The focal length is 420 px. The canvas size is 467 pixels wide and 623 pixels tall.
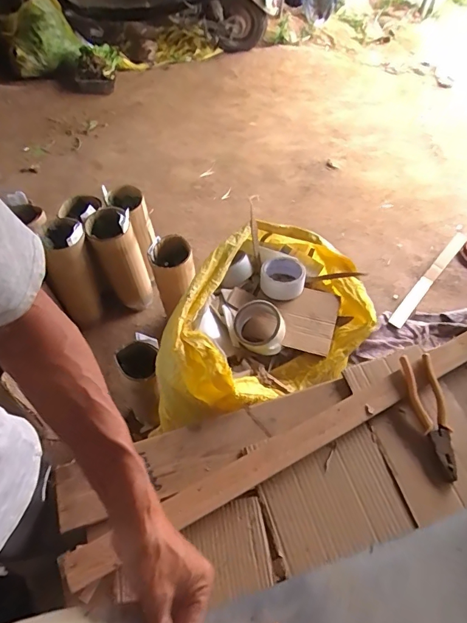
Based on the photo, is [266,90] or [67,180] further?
[266,90]

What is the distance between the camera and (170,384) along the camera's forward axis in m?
0.790

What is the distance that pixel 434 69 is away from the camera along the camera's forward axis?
2.133 metres

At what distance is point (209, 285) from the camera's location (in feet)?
2.638

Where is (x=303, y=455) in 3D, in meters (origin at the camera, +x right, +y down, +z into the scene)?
(0.105, 0.217, 0.627)

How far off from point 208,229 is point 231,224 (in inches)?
4.66

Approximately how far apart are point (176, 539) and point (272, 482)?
24.9 cm

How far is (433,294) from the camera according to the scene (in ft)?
5.371

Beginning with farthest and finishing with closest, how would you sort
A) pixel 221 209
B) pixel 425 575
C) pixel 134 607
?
1. pixel 221 209
2. pixel 425 575
3. pixel 134 607

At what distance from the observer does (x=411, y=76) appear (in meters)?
2.434

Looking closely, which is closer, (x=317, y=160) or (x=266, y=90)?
(x=317, y=160)

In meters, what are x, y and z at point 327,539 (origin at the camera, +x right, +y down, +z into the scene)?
(0.129, 0.314, 0.574)

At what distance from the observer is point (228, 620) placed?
1.730ft

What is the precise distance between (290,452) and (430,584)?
238mm

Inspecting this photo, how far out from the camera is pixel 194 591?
1.243 feet

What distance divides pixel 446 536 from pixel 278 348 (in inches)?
14.50

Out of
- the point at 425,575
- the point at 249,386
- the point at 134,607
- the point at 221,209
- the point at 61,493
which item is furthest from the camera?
the point at 221,209

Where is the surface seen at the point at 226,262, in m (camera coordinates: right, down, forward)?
(-0.014, -0.097, 0.822)

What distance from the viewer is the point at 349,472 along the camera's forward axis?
61.9cm

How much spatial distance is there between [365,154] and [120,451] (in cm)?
202.0

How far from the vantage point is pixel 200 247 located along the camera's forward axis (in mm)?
1966

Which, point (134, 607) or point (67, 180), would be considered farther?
point (67, 180)

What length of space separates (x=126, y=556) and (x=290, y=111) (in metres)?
2.524
